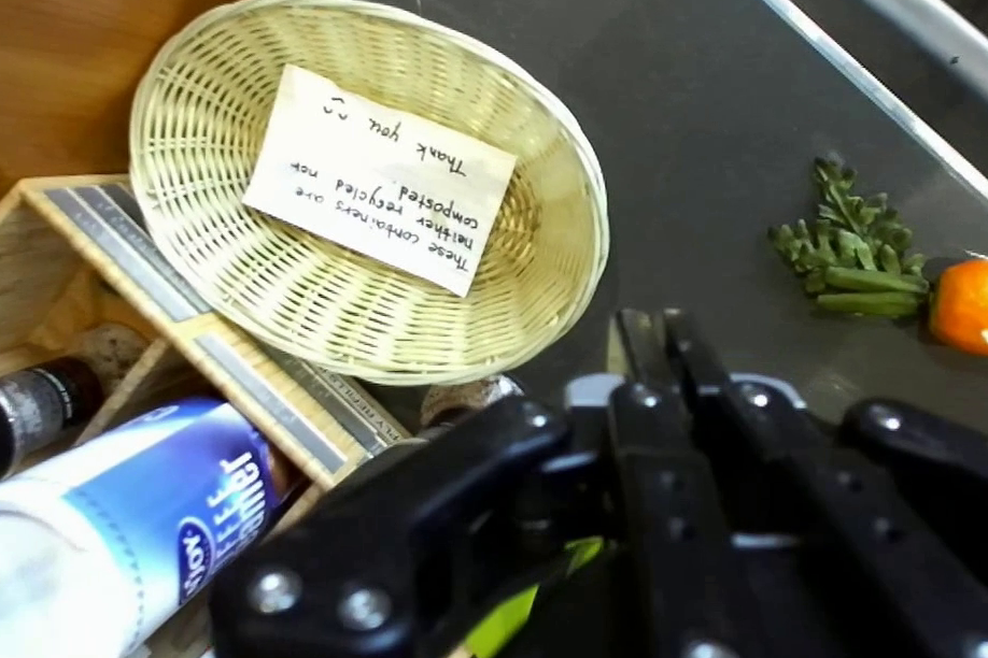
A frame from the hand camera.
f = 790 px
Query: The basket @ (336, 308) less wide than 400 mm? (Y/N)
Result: Y
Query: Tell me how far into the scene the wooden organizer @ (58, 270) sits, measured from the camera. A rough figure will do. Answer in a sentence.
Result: The distance from the camera to the wooden organizer @ (58, 270) is 44 cm.
